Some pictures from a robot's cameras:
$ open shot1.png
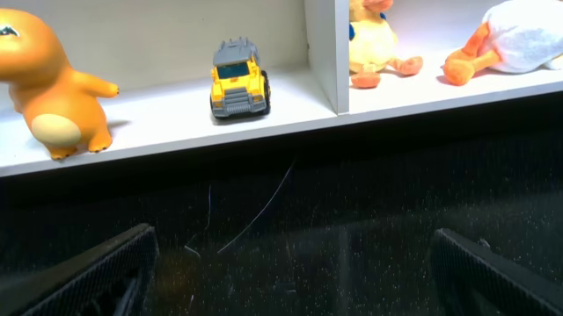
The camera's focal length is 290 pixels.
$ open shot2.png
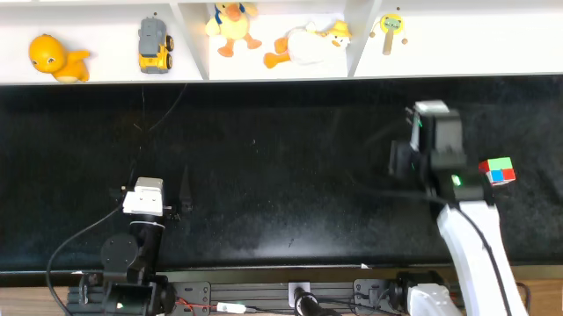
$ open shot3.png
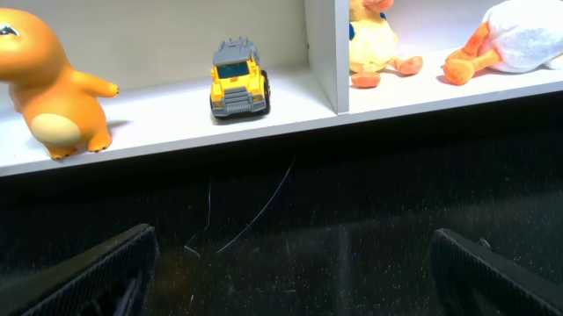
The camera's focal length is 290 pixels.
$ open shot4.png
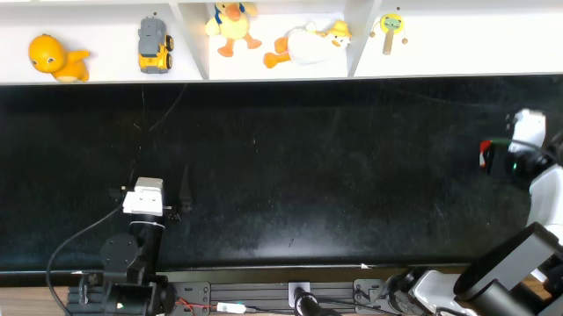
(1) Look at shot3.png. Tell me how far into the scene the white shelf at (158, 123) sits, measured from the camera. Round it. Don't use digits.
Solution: thirty-four centimetres
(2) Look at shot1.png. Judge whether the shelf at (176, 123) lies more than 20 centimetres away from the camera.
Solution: yes
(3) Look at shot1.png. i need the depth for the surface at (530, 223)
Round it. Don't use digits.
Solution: twenty-seven centimetres
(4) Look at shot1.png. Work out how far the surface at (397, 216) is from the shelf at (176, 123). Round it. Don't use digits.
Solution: twenty-seven centimetres
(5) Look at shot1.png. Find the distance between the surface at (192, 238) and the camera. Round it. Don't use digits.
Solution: thirty-one centimetres
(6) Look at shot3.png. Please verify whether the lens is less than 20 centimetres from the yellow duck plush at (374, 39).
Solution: no
